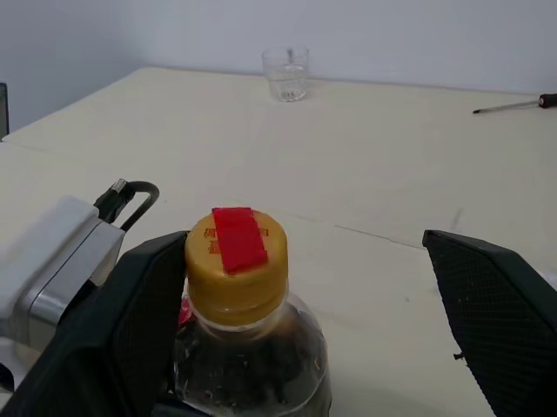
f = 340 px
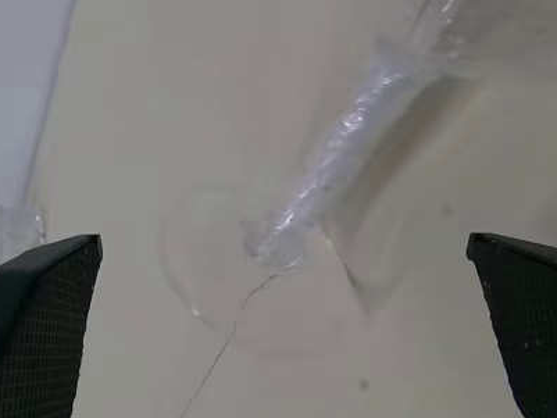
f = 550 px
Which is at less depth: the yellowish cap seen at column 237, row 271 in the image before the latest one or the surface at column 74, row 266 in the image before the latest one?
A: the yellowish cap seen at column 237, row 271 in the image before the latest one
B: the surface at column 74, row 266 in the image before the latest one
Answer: A: the yellowish cap seen at column 237, row 271 in the image before the latest one
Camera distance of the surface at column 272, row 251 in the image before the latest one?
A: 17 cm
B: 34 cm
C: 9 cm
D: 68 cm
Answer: C: 9 cm
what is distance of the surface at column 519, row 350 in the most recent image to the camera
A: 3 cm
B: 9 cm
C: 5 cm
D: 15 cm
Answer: B: 9 cm
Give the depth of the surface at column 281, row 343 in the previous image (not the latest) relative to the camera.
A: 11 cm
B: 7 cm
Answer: A: 11 cm
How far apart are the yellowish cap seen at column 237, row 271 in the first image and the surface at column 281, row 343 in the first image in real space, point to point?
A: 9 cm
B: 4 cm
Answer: B: 4 cm
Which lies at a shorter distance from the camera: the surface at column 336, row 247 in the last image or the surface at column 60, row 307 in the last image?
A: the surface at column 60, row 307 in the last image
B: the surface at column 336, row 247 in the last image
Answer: A: the surface at column 60, row 307 in the last image
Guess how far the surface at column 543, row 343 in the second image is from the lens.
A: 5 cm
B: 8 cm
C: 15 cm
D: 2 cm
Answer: B: 8 cm
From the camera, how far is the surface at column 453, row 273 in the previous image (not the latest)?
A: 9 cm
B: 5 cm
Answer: A: 9 cm
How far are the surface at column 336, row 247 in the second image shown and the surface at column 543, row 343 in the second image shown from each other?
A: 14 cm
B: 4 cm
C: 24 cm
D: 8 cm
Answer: A: 14 cm
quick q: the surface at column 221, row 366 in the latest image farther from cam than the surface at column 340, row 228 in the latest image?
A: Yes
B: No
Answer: A: Yes
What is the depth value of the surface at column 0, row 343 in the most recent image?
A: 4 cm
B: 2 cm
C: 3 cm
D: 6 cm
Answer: D: 6 cm
